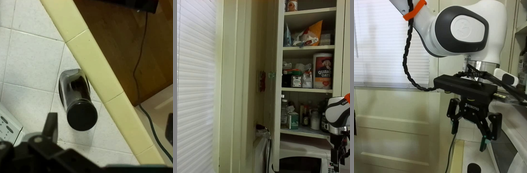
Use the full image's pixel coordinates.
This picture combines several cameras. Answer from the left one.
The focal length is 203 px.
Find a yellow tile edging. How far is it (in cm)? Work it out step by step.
Pixel: (101, 71)
Opposite edges: (92, 86), (114, 73)
Apparent size = sqrt((114 - 92)^2 + (86 - 73)^2) = 26 px
Physical size: about 5.4 cm
Distance = focal length * physical size / apparent size = 203 * 5.4 / 26 = 42.2 cm
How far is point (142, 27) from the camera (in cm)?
123.9
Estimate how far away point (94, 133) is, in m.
0.468
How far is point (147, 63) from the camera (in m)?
1.301
